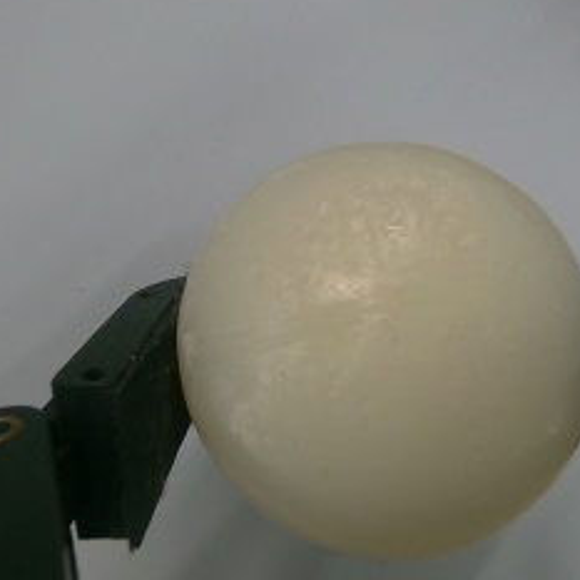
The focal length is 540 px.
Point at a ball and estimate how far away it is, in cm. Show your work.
Pixel: (389, 339)
Opposite edges: (242, 201), (536, 494)
Size in pixels = sqrt((536 - 242)^2 + (494 - 201)^2) = 415 px
True size ≈ 5.6 cm
Distance = focal length * true size / size in pixels = 540 * 5.6 / 415 = 7.3 cm
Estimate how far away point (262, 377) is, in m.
0.07
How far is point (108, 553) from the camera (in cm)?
10.6
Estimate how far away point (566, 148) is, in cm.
16.9
